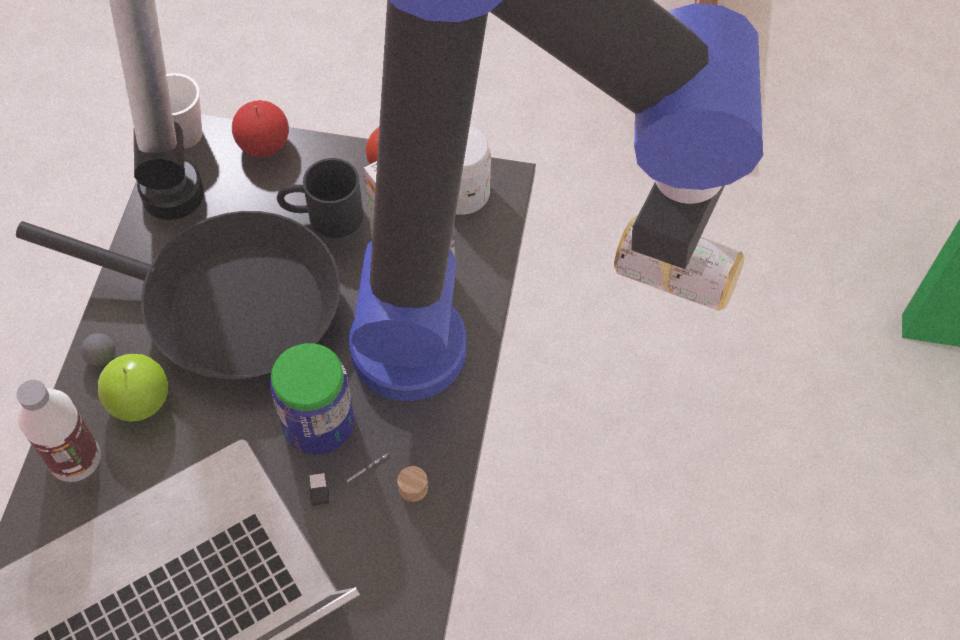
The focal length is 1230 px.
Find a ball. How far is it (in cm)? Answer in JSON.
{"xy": [98, 350], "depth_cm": 145.3}
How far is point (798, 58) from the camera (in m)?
2.944
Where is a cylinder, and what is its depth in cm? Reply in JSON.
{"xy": [412, 483], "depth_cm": 138.4}
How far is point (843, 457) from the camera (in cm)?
241.6
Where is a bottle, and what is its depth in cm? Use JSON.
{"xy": [57, 431], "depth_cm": 130.8}
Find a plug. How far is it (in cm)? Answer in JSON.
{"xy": [318, 490], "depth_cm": 139.3}
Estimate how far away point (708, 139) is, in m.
1.009
